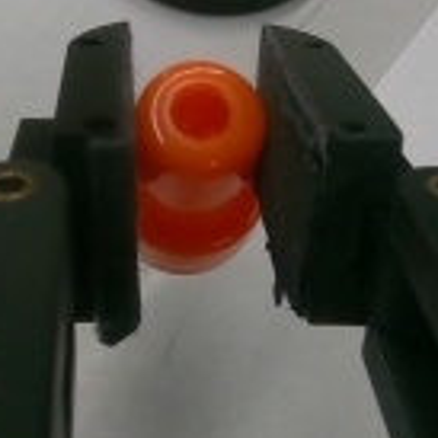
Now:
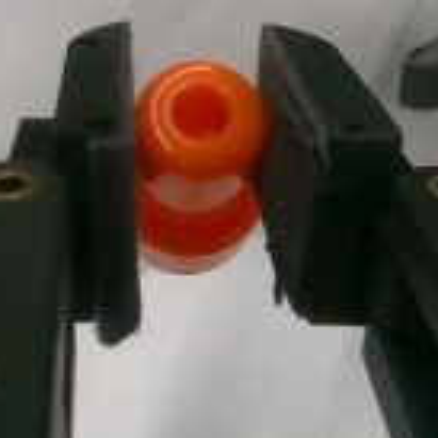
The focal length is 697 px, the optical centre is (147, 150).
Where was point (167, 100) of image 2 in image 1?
moved
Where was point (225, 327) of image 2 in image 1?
out of view
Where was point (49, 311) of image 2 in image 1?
on the gripper
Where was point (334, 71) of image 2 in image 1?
on the gripper
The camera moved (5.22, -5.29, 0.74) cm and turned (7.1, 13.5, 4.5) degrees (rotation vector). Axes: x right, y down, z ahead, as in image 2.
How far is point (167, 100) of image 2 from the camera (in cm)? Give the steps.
In image 1: it moved, so can't triangulate
Depth ≈ 10.5 cm
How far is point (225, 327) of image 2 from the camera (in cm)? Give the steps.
In image 1: out of view, so can't triangulate
Depth ≈ 20.8 cm
